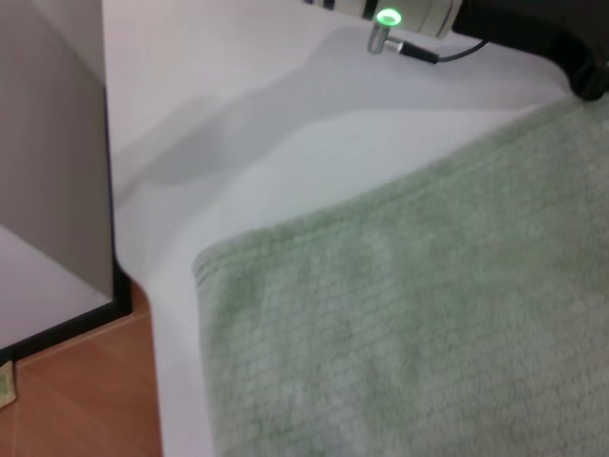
is the camera less than 60 cm away from the towel located at (428,315)
Answer yes or no. Answer: yes
is the camera less than 300 cm away from the wooden floor located at (67,401)
Answer yes or no. Answer: yes
is the camera less than 90 cm away from pixel (372,192)
Answer yes or no. Answer: yes
is the camera less than 20 cm away from pixel (186,298)
Answer yes or no. Answer: no
is the camera less than 70 cm away from the grey panel located at (48,143)
Answer yes or no. Answer: no
is the camera less than 300 cm away from pixel (59,216)
Answer yes or no. Answer: yes
